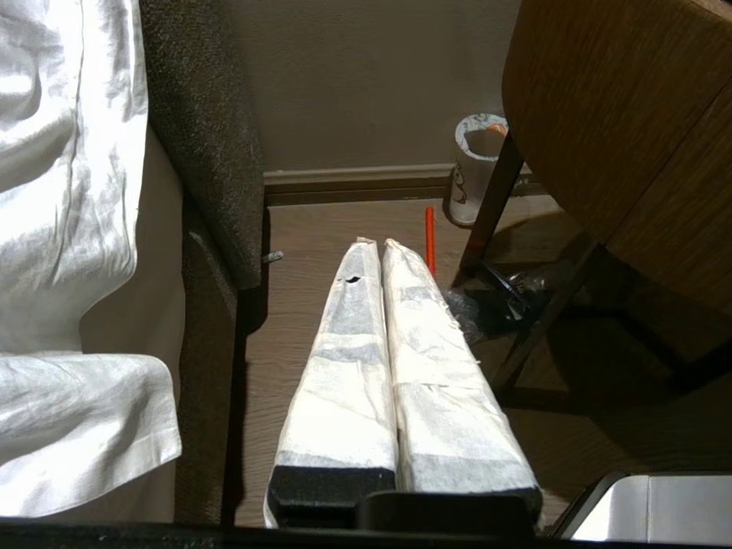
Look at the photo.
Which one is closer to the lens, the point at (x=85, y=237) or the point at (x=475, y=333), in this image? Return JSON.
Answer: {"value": "point at (x=85, y=237)"}
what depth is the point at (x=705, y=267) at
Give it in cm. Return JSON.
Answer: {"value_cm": 31.6}
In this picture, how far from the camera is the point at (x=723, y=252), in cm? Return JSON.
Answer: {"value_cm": 30.2}
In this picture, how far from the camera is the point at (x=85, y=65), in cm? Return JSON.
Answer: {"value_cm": 27.4}
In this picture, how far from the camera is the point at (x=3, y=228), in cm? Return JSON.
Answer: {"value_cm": 20.2}
